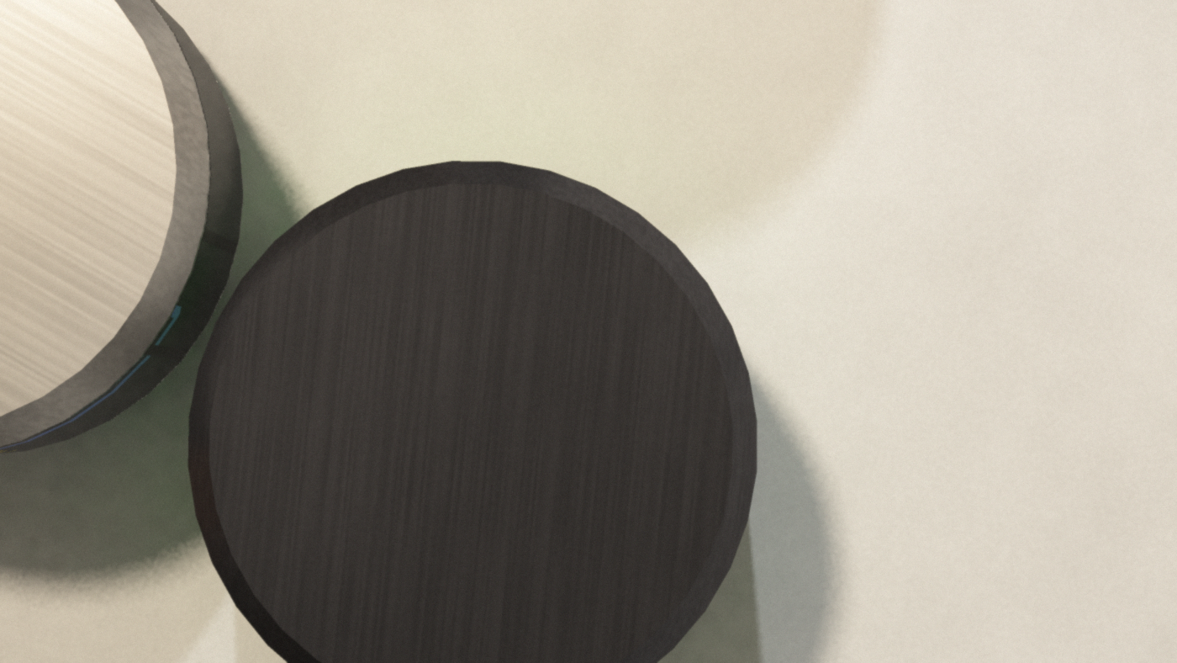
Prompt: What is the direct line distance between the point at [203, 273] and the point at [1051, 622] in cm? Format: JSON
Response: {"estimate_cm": 14.9}

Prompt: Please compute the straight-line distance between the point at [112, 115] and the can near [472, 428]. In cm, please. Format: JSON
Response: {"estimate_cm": 7.0}

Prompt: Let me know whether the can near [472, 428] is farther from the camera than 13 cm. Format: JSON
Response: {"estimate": true}

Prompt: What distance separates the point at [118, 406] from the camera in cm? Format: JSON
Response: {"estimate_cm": 28.5}

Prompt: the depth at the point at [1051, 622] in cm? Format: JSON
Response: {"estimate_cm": 29.6}

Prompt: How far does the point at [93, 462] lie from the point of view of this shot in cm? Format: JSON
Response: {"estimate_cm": 29.6}

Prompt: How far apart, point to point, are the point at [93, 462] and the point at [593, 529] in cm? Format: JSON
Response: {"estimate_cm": 9.0}

